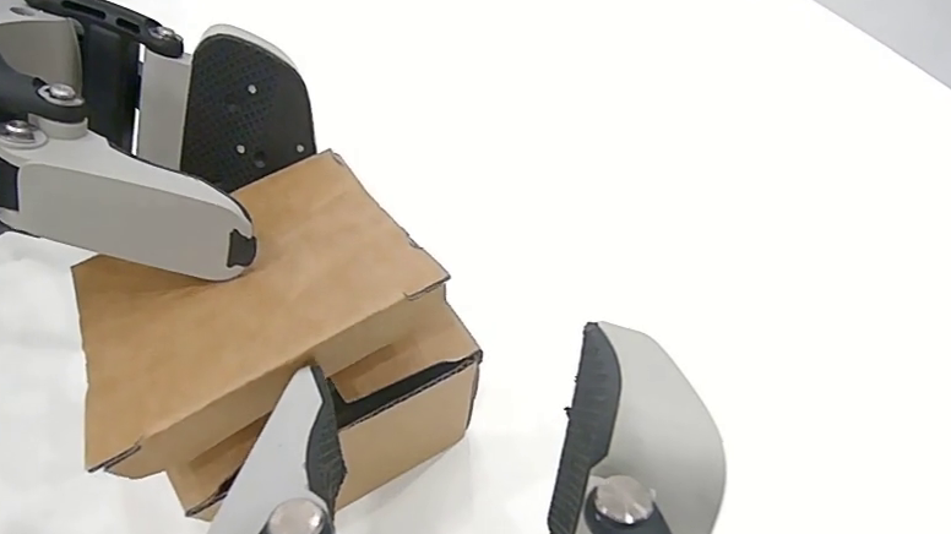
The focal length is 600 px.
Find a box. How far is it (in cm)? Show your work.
Position in the image: (189, 364)
Edges: (88, 385), (407, 235)
Span in pixels = √((407 − 88)² + (385 − 235)²) = 353 px
Physical span ≈ 8.4 cm
Distance from the camera = focal length × physical span ÷ span in pixels = 600 × 8.4 ÷ 353 = 14.3 cm
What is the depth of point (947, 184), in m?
0.280
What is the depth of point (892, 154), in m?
0.285
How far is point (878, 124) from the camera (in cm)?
29.1
